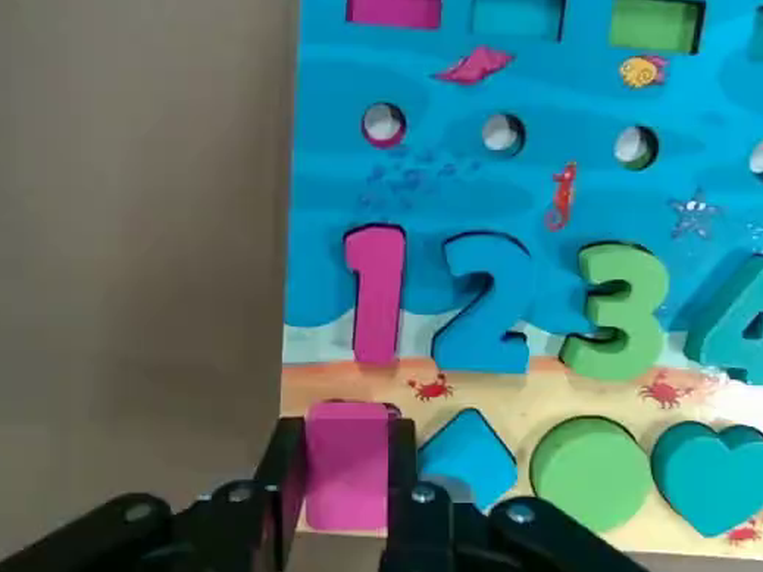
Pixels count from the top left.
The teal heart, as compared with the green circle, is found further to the right in the image.
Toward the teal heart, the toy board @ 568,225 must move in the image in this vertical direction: down.
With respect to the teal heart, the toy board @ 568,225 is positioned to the left in the frame.
